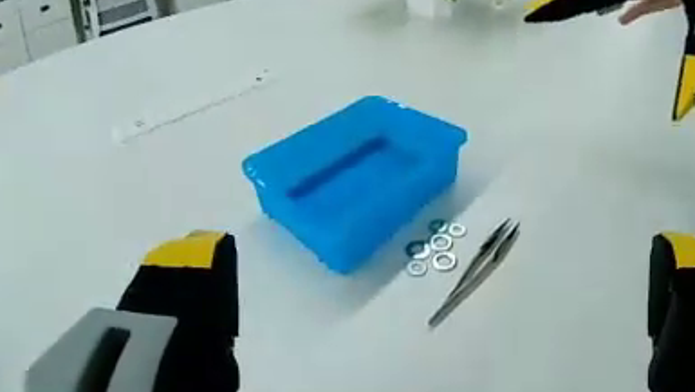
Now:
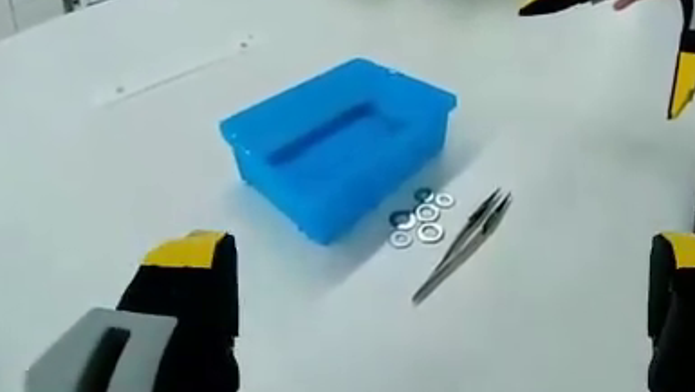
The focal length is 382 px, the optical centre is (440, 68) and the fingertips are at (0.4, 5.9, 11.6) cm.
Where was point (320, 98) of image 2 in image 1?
[336, 134]
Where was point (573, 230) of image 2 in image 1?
[579, 254]
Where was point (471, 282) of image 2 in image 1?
[483, 308]
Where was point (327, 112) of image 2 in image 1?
[343, 147]
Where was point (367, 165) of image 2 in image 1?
[382, 197]
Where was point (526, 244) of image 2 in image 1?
[535, 270]
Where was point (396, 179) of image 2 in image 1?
[410, 211]
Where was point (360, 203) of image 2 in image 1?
[376, 234]
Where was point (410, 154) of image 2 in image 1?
[423, 186]
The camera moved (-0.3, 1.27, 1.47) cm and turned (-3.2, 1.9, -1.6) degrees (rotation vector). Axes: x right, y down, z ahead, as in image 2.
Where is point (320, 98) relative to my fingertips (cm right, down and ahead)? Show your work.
In image 1: (336, 134)
Lens distortion: small
With the camera's turn undone = (336, 134) rotated by (3.2, -1.9, 1.6) degrees = (322, 110)
Parallax in y = 110 - 98 = 12 px
Pixels from centre = 110 - 68 = 42 px
Depth = (focal length · move down - pixels from centre · move ahead) / parallax = (382 · 1.27 - 42 · 1.47) / 12 = (485.14 - 61.74) / 12 = 423.4 / 12 = 35.3 cm
Right of the camera ≈ -11.5 cm
Down from the camera ≈ 2.8 cm
From the fingertips = (right, down, depth) - fingertips = (-11.5, 2.8, 35.3) - (0.4, 5.9, 11.6) = (-11.9, -3.1, 23.7) cm
Between the fingers? no
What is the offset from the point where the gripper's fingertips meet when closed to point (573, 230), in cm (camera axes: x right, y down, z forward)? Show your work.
In image 1: (579, 254)
Lens distortion: too large to triangulate
Depth by eye ≈ 26.2 cm
Right of the camera ≈ 10.2 cm
Down from the camera ≈ 12.4 cm
From the fingertips = (right, down, depth) - fingertips = (10.2, 12.4, 26.2) - (0.4, 5.9, 11.6) = (9.8, 6.5, 14.6) cm
Between the fingers? no
